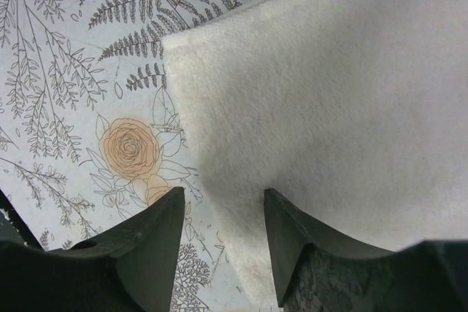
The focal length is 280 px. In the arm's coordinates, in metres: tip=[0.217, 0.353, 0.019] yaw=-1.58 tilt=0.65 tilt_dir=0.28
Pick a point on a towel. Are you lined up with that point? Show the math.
Towel: pixel (334, 92)
Going straight down, the gripper lands at: (226, 186)
Offset right in the picture ≈ 0.052 m
Offset up in the picture ≈ 0.051 m
Picture right, in the arm's axes = (cos(yaw), sin(yaw)) = (cos(-1.58), sin(-1.58)) = (-0.009, -1.000)
Picture up, in the arm's axes = (-sin(yaw), cos(yaw)) = (1.000, -0.009)
Move = offset right · picture right + offset up · picture up = 0.052 · (-0.009, -1.000) + 0.051 · (1.000, -0.009) = (0.051, -0.052) m
New position = tip + move = (0.217, 0.353) + (0.051, -0.052) = (0.268, 0.301) m
Length of the move = √(0.051² + (-0.052)²) = 0.073 m
Lined up (within 0.02 m)? 0.073 ≥ 0.02, so no
